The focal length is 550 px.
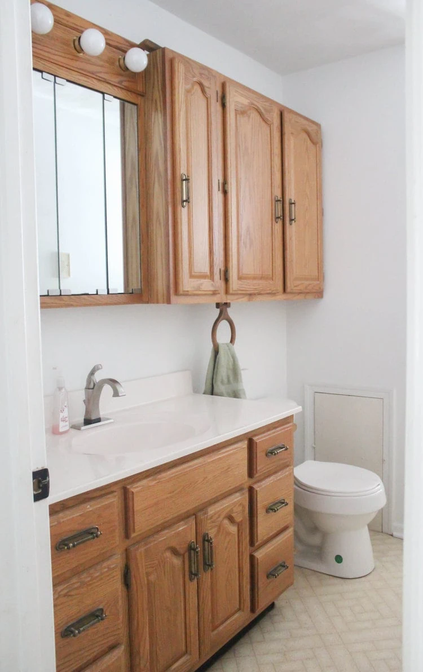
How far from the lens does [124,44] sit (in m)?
1.86

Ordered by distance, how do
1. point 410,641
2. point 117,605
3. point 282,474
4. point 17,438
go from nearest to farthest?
point 410,641
point 17,438
point 117,605
point 282,474

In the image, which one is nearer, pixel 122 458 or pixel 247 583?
pixel 122 458

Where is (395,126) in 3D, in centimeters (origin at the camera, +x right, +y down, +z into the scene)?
(92, -105, 275)

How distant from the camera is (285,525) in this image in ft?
7.04

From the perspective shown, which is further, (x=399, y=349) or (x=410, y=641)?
(x=399, y=349)

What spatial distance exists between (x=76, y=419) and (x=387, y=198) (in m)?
1.92

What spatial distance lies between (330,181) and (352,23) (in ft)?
2.52

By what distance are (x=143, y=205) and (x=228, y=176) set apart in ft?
1.37

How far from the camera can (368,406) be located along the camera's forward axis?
2.93 m

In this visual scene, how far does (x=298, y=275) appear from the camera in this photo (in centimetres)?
274

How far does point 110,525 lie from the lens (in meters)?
1.38

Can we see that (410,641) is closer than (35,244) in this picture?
Yes

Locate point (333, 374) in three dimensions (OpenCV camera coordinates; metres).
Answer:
(0.68, 0.21, 3.06)

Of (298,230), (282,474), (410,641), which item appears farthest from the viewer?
(298,230)

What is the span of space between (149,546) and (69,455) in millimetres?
332

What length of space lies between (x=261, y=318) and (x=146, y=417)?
1193mm

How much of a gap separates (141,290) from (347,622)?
1486mm

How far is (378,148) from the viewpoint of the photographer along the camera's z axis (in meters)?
2.82

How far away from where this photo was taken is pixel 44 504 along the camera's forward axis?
3.54 feet

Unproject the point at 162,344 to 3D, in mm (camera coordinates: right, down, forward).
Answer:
(-210, 37, 2348)

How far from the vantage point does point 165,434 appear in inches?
76.4

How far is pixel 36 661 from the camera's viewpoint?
1061 millimetres
